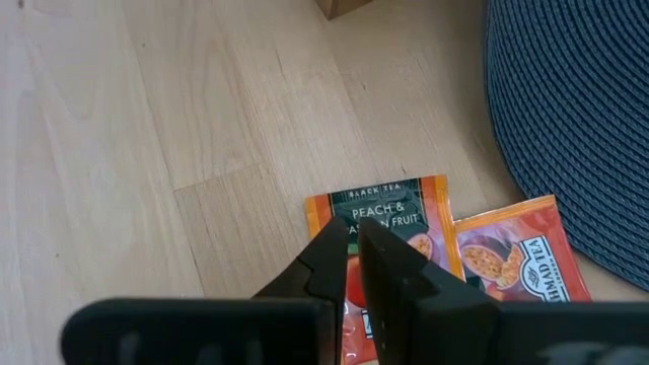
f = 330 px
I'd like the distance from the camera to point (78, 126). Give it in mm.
roughly 153 mm
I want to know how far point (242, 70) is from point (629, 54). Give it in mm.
roughly 210 mm
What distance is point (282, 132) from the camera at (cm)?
roughly 16.1 cm
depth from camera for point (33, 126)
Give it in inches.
roughly 6.0 in
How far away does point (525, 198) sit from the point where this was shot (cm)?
roughly 16.2 cm
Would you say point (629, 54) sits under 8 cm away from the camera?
no
